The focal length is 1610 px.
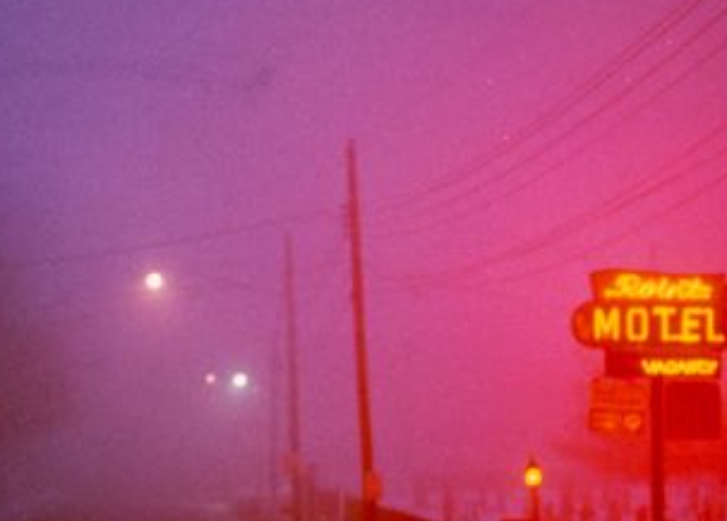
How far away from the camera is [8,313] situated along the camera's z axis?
64.3 m

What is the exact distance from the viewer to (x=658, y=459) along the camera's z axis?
18.7 m

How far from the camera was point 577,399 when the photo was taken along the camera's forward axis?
7770 cm

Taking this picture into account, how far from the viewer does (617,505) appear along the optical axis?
60.2 metres

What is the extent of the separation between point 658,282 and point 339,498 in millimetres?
44723

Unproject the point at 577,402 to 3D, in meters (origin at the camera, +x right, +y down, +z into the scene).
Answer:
(9.92, 6.64, 77.77)

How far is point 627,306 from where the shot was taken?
19710mm

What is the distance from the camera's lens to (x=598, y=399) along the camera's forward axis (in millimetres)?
20310

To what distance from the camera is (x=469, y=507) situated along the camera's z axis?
67125mm

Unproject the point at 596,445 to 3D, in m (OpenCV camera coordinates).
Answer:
(10.06, 8.07, 72.47)

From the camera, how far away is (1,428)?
68.7 m

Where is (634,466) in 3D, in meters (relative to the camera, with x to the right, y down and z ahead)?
(10.99, 8.44, 68.12)

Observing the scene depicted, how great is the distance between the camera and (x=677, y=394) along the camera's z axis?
65.8ft
